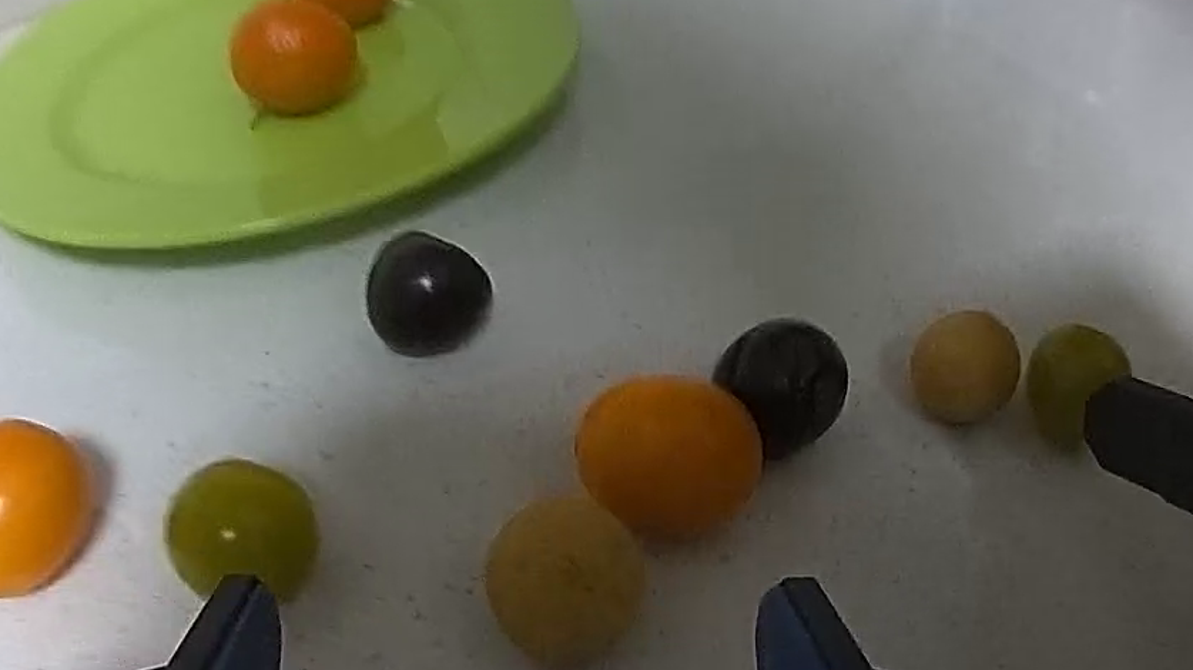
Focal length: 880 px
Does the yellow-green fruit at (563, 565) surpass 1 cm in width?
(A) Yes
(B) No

(A)

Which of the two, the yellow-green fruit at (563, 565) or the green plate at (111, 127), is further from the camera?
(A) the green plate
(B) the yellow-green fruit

(A)

